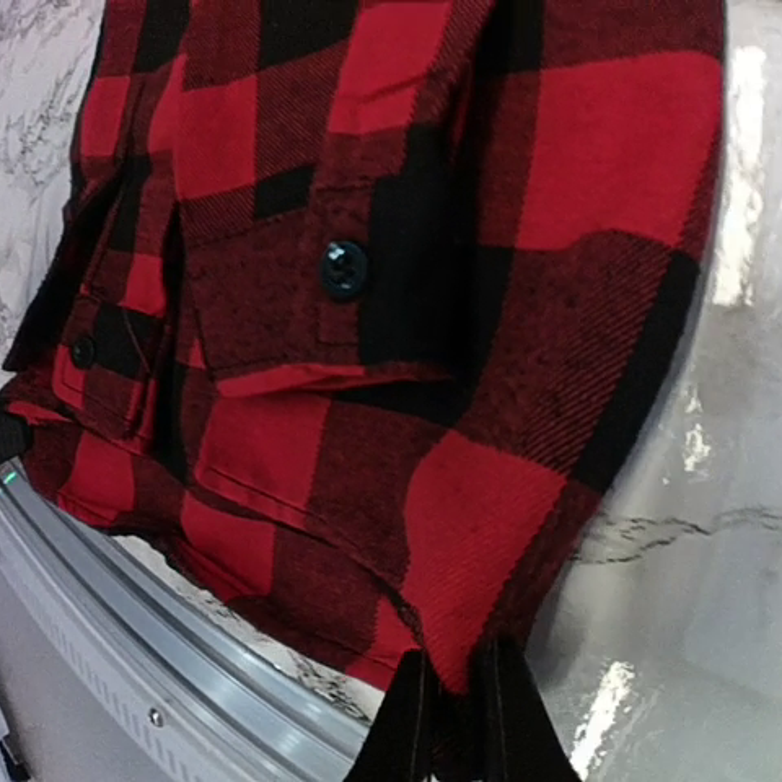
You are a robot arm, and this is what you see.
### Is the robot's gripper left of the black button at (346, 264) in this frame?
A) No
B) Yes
A)

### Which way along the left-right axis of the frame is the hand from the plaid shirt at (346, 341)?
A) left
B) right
B)

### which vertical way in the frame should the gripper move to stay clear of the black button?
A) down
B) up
A)

